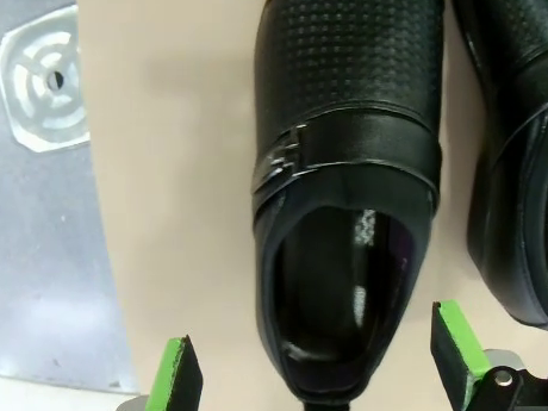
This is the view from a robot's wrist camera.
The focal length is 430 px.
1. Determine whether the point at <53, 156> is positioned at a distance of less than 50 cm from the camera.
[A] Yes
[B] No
B
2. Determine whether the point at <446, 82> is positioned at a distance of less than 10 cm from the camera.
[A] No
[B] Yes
A
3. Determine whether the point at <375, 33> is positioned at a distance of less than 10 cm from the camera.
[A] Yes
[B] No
B
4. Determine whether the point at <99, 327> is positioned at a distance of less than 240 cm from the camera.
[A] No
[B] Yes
B
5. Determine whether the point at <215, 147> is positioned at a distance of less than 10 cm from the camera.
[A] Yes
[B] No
B
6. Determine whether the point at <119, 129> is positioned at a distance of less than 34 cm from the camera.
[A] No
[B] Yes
B
